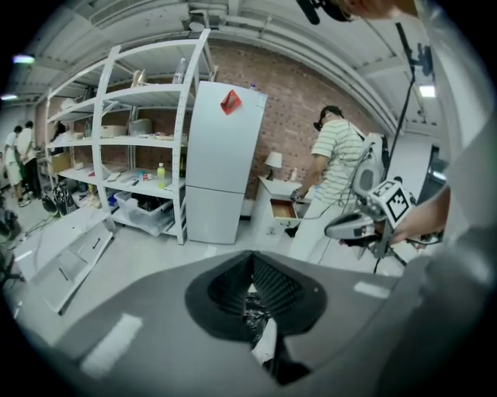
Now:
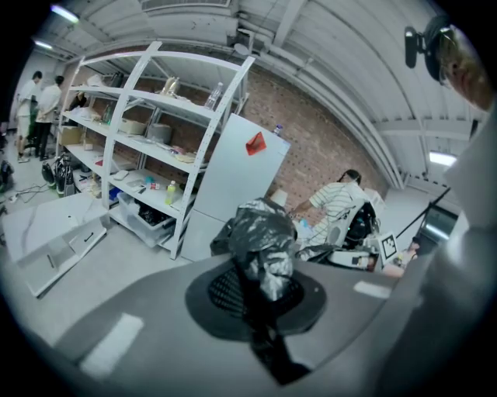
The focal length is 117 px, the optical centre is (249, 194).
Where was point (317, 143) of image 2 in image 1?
[300, 97]
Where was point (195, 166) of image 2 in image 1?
[176, 139]
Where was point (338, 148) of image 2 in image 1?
[325, 100]
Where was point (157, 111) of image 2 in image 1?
[134, 109]
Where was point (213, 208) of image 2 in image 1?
[205, 178]
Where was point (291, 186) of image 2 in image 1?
[284, 147]
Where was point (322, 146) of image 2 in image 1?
[307, 100]
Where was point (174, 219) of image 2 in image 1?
[171, 201]
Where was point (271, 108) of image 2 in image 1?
[243, 74]
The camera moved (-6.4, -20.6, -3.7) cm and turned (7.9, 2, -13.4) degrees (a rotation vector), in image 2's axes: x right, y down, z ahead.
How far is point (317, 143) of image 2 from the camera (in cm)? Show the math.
Same point in image 1: (300, 97)
Lens distortion: too large to triangulate
Depth: about 154.8 cm
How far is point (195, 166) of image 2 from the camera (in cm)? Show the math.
Same point in image 1: (176, 139)
Lens distortion: too large to triangulate
Depth: about 81.2 cm
